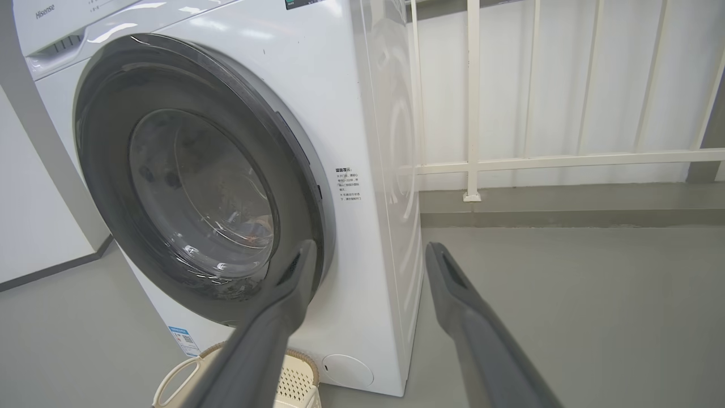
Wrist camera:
[request] How far is it from the white railing at [473, 113] over to the machine at [340, 85]?
[reply] Approx. 79.3 cm.
[request] Can you tell me which is farther away, the machine at [340, 85] or pixel [436, 250]?
[reply] The machine at [340, 85].
[request] How far apart are pixel [169, 171] and pixel [384, 189] in real space, point to point?
[reply] Approx. 39.9 cm.
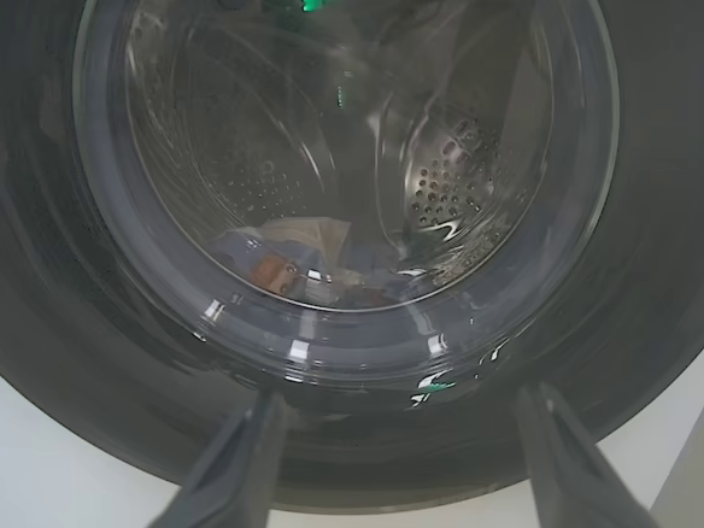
[request] How far is it from pixel [427, 212] over to pixel [391, 406]?
[reply] Approx. 12.6 cm.
[request] Can you tell me which is farther away, pixel [694, 485] or pixel [82, 346]?
[reply] Pixel [694, 485].
[request] How far apart are pixel [538, 207] and pixel [694, 485] in real space, point to point?
[reply] Approx. 59.3 cm.
